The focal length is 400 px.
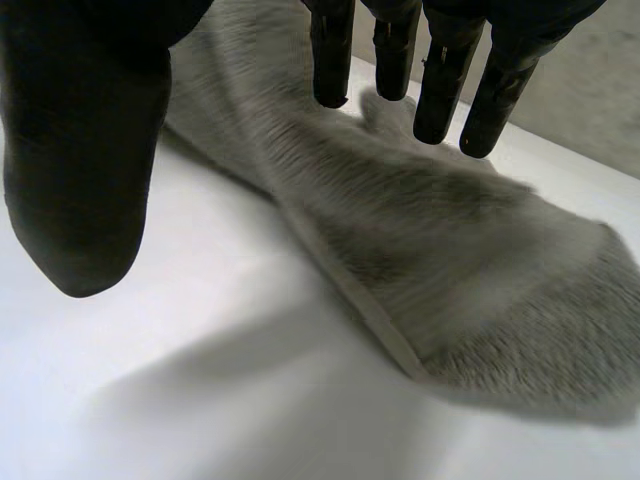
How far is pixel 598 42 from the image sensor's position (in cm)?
57.7

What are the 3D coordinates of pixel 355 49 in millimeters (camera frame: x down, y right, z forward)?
(-408, 85, 854)

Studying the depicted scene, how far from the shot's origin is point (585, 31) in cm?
58.4

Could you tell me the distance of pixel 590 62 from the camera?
1.934ft

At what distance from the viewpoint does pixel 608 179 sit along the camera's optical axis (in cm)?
54.9

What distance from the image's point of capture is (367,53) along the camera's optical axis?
0.839 m

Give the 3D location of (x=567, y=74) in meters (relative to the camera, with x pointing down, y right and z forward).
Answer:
(-0.255, 0.394, 0.613)

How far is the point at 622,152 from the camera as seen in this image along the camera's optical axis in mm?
592

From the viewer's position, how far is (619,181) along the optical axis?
21.74 inches

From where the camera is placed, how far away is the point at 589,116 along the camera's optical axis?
0.608m

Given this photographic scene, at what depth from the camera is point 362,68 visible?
77.3 cm
